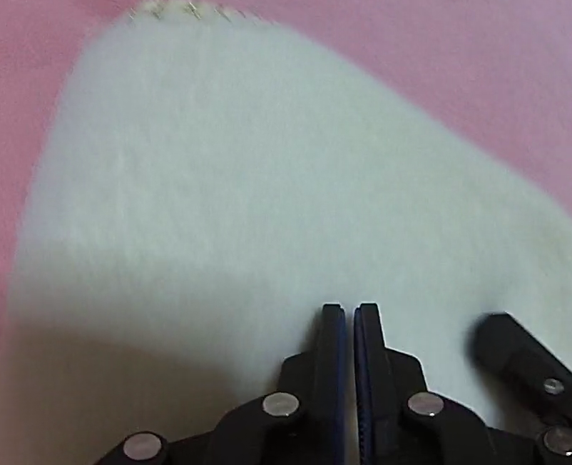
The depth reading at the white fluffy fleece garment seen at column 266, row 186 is 146mm.
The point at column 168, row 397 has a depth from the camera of 117mm.
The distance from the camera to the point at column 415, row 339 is 150mm.
